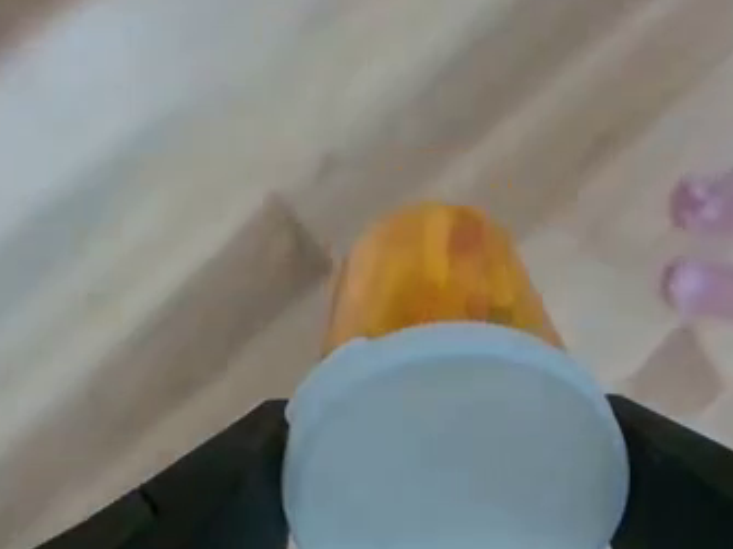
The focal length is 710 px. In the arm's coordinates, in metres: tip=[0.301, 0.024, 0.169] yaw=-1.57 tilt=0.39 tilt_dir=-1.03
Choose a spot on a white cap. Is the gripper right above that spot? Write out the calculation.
White cap: pixel (456, 464)
Where the gripper would land: (440, 432)
Offset right in the image ≈ -0.006 m (as if seen from straight overhead; perspective puts the point's pixel right of the landing spot)
Offset up in the image ≈ 0.003 m
Image right, in the arm's axes = (cos(yaw), sin(yaw)) = (cos(-1.57), sin(-1.57)) = (0.001, -1.000)
Image up, in the arm's axes = (-sin(yaw), cos(yaw)) = (1.000, 0.001)
Move = offset right · image right + offset up · image up = -0.006 · (0.001, -1.000) + 0.003 · (1.000, 0.001) = (0.003, 0.006) m
Goal = tip + move = (0.301, 0.024) + (0.003, 0.006) = (0.304, 0.030) m
Length of the move = √(0.003² + 0.006²) = 0.007 m
Lined up (within 0.02 m)? 0.007 < 0.02, so yes
